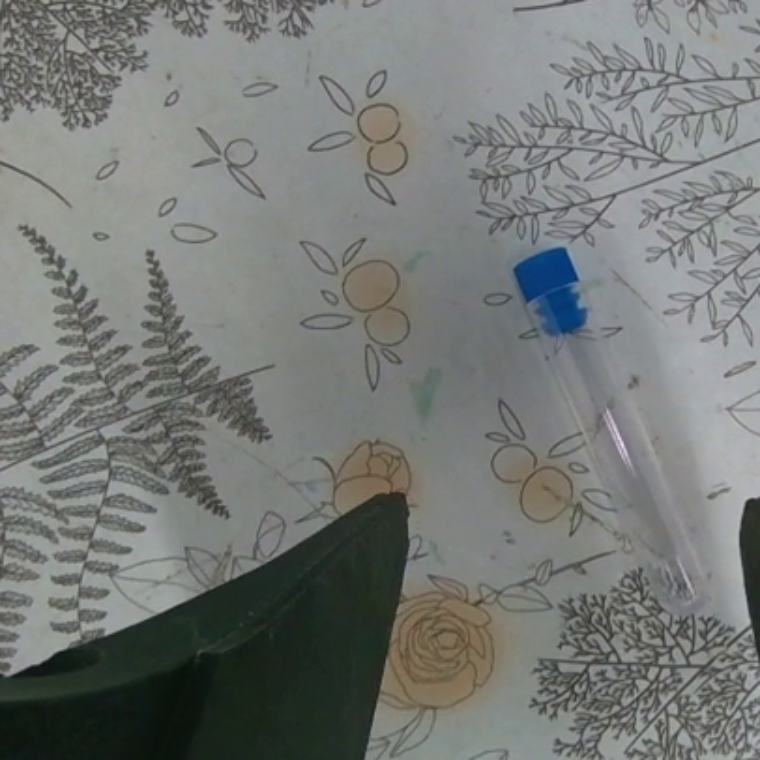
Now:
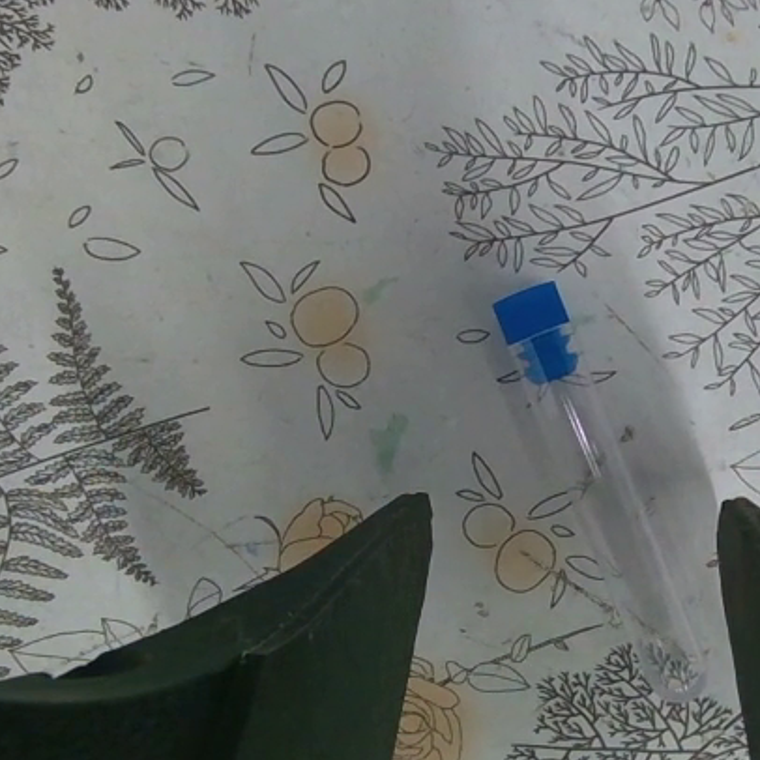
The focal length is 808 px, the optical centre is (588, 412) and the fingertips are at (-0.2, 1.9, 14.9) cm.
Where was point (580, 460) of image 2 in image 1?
[593, 405]
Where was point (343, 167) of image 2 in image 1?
[385, 159]
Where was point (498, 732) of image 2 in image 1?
[526, 648]
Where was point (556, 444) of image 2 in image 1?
[571, 391]
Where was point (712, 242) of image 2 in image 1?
[703, 213]
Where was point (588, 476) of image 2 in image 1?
[600, 419]
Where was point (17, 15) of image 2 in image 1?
[119, 45]
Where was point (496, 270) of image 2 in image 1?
[516, 242]
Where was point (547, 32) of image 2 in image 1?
[556, 40]
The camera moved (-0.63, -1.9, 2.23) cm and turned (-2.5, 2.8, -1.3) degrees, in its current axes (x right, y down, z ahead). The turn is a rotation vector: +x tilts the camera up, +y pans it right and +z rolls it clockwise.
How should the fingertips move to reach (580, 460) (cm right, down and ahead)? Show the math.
In image 1: (593, 405)
Lens distortion: small
Corrected for the turn = (593, 405) rotated by (2.5, -2.8, 1.3) degrees = (554, 369)
Shift in y = 369 - 460 = -91 px
Pixels from centre = 369 - 412 = -43 px
Depth = (focal length · move down - pixels from centre · move ahead) / shift = (808 · (-1.9) - (-43) · 2.23) / (-91) = (-1535.2 - (-95.89)) / (-91) = -1439.31 / (-91) = 15.8 cm
Right of the camera = (x - centre x) · depth / focal length = (580 - 588) · 15.8 / 808 = -0.2 cm
Down from the camera = (y - centre y) · depth / focal length = (460 - 412) · 15.8 / 808 = 0.9 cm
Offset = (right, down, depth) - fingertips = (-0.2, 0.9, 15.8) - (-0.2, 1.9, 14.9) = (0.0, -1.0, 0.9) cm
If I closed now, would that point be between the fingertips? maybe
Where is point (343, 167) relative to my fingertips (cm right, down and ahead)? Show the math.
In image 1: (385, 159)
Lens distortion: small
Corrected for the turn = (385, 159) rotated by (2.5, -2.8, 1.3) degrees = (345, 111)
Shift in y = 111 - 167 = -56 px
Pixels from centre = 111 - 412 = -301 px
Depth = (focal length · move down - pixels from centre · move ahead) / shift = (808 · (-1.9) - (-301) · 2.23) / (-56) = (-1535.2 - (-671.23)) / (-56) = -863.97 / (-56) = 15.4 cm
Right of the camera = (x - centre x) · depth / focal length = (343 - 588) · 15.4 / 808 = -4.7 cm
Down from the camera = (y - centre y) · depth / focal length = (167 - 412) · 15.4 / 808 = -4.7 cm
Offset = (right, down, depth) - fingertips = (-4.7, -4.7, 15.4) - (-0.2, 1.9, 14.9) = (-4.5, -6.6, 0.5) cm
If I closed now, would that point be between the fingertips? no
